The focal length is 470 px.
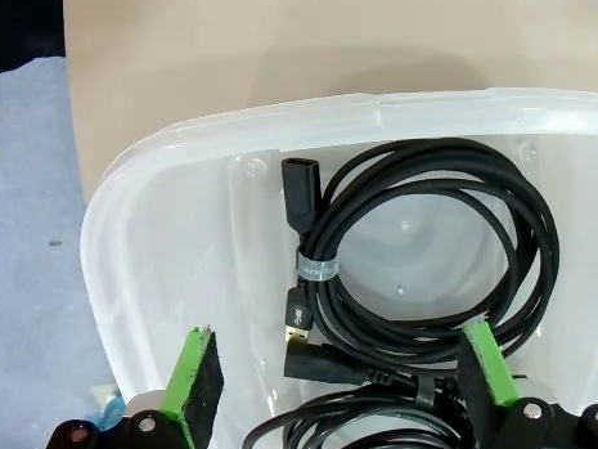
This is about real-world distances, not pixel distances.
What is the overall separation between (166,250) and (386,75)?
0.423ft

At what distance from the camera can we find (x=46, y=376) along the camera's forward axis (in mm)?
1530

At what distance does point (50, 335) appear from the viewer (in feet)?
4.74

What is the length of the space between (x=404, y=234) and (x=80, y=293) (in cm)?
137.2

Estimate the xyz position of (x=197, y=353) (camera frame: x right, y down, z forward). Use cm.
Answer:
(-3.0, 3.7, 12.9)

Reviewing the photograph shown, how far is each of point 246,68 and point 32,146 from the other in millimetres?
1221

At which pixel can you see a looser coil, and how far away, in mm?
[341, 418], 240 mm

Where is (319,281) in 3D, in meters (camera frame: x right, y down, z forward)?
(0.009, 0.026, 0.215)

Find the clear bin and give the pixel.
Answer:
(380,109)

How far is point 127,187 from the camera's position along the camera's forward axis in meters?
0.12

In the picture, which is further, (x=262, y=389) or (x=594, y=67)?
(x=262, y=389)

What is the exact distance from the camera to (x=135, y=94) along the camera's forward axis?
22.2cm

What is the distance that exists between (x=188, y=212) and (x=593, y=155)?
212 millimetres

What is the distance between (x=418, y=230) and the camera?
231 millimetres

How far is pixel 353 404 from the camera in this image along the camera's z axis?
23.9 centimetres

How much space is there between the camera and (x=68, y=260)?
131.5 centimetres

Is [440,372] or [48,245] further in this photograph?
[48,245]

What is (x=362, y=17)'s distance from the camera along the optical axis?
20.2cm

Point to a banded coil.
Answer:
[540,256]

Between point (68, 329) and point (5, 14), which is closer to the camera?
point (5, 14)
